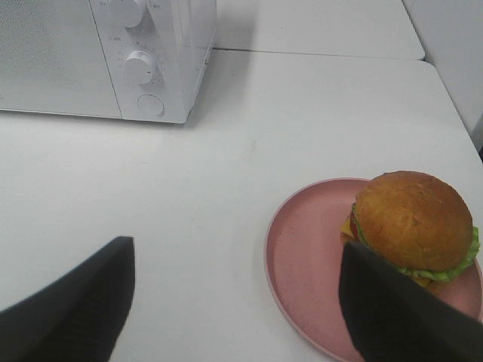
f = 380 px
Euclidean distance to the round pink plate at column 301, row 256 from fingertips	10.6 inches
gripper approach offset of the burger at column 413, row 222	6.1 inches
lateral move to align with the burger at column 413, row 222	5.4 inches to the right
